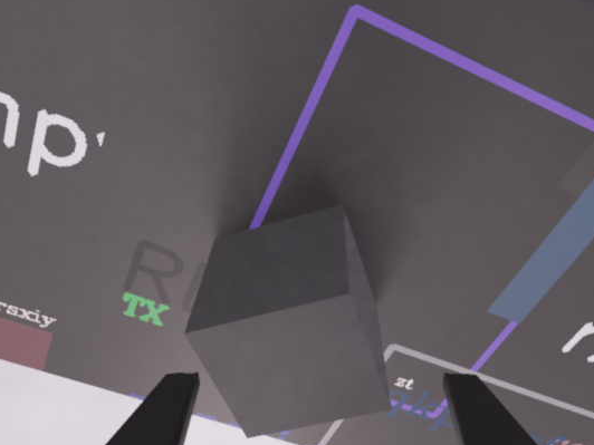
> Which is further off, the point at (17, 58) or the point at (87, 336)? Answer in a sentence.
It would be the point at (87, 336).
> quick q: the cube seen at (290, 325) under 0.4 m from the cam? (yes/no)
Yes.
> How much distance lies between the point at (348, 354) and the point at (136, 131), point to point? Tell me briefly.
~0.100 m
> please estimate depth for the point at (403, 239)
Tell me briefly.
Somewhere near 0.191 m.
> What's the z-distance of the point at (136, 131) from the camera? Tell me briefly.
Approximately 0.172 m.
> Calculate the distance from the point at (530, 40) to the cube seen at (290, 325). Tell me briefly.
0.112 m or so.
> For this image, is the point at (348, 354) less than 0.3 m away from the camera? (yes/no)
Yes.
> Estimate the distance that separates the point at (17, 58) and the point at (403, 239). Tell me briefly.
Estimated: 0.143 m.
